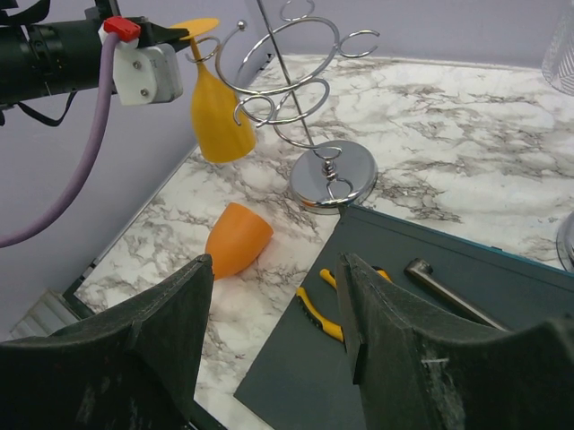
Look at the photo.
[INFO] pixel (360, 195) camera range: 21.3 inches
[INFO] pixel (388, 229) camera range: 18.0 inches
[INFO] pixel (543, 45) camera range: 22.3 inches
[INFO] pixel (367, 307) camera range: 3.8 inches
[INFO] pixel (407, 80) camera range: 26.6 inches
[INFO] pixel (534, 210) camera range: 17.9 inches
